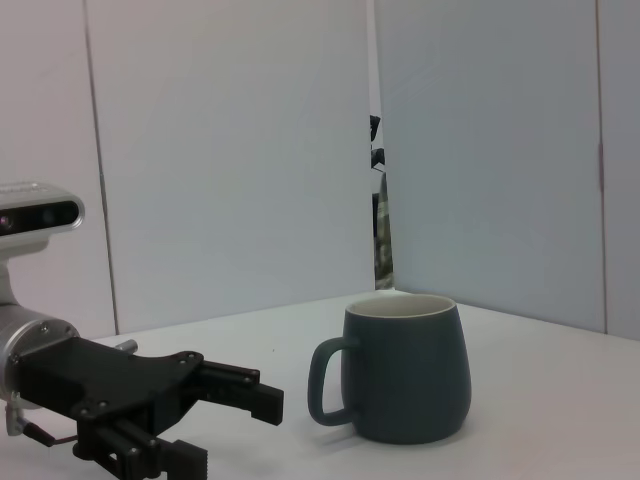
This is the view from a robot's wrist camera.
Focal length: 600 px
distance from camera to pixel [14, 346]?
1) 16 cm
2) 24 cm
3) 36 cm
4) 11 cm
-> 3)
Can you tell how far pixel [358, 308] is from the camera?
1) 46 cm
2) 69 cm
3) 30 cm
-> 1)
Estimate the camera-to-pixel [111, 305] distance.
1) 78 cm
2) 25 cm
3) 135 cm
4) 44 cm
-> 1)
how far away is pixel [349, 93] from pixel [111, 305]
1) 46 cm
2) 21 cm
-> 1)
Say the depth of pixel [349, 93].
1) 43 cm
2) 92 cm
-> 2)
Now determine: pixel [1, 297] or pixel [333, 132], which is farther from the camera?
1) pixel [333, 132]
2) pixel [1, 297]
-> 1)
